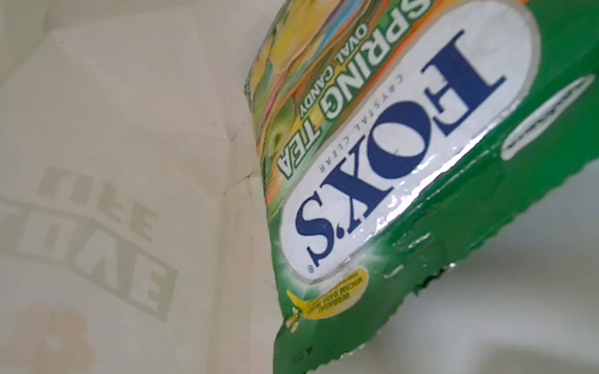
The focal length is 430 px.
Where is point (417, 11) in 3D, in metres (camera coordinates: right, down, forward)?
(0.033, -0.045, 0.124)

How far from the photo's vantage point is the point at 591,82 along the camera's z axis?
0.083 meters

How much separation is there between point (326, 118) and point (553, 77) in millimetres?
71

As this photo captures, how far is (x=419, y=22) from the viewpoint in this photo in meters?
0.122

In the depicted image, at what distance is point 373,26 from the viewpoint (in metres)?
0.136

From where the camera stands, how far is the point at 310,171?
0.147 m

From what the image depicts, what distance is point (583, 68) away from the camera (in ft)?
0.275

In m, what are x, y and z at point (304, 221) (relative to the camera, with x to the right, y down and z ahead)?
(0.002, 0.012, 0.146)

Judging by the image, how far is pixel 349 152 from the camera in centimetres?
13.3

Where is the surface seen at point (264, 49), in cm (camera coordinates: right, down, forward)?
(-1.6, -5.8, 20.4)

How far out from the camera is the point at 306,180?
148 mm

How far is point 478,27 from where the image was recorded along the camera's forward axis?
10.6 cm

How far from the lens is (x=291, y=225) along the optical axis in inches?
5.92
